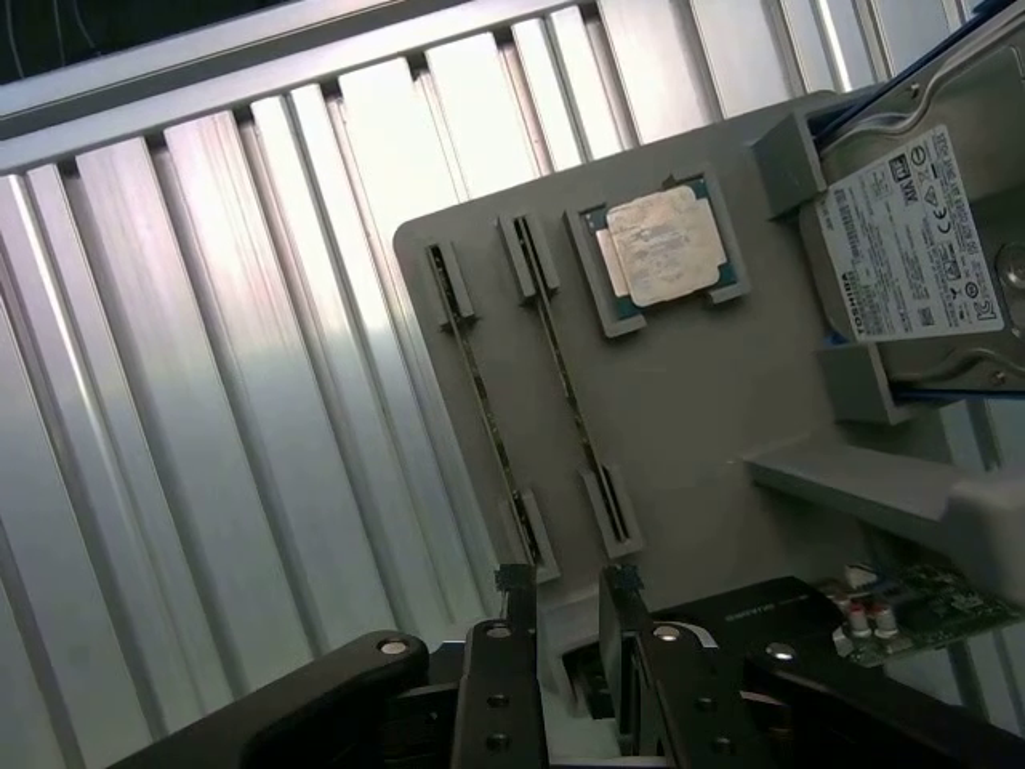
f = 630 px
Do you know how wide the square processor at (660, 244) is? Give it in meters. About 0.044 meters.
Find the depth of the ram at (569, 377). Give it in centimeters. It's roughly 26.0 centimeters from the lens.
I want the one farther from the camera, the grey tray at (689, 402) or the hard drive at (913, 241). The grey tray is further away.
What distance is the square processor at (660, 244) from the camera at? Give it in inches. Its depth is about 10.2 inches.
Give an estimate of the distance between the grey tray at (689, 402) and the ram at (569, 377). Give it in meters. That's roughly 0.056 meters.
